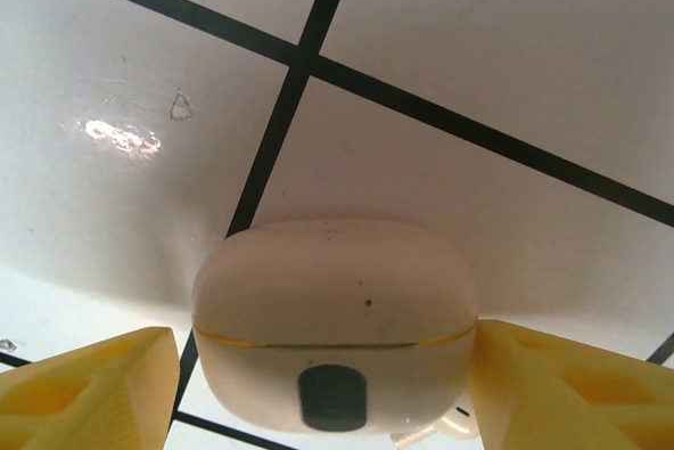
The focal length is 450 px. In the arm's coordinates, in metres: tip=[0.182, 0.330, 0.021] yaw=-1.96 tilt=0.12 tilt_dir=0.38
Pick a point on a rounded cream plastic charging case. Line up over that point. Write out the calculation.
Rounded cream plastic charging case: at (335, 291)
Where the gripper would land: (319, 347)
Gap right in the image ≈ 0.004 m
Gap up in the image ≈ 0.021 m
Image right, in the arm's axes = (cos(yaw), sin(yaw)) = (cos(-1.96), sin(-1.96)) = (-0.379, -0.925)
Image up, in the arm's axes = (-sin(yaw), cos(yaw)) = (0.925, -0.379)
Move = gap right × image right + gap up × image up = 0.004 × (-0.379, -0.925) + 0.021 × (0.925, -0.379) = (0.018, -0.012) m
Goal = tip + move = (0.182, 0.330) + (0.018, -0.012) = (0.200, 0.318) m
Distance to move = √(0.018² + (-0.012)²) = 0.022 m
Lined up before moving (within 0.02 m)? 0.022 ≥ 0.02, so no
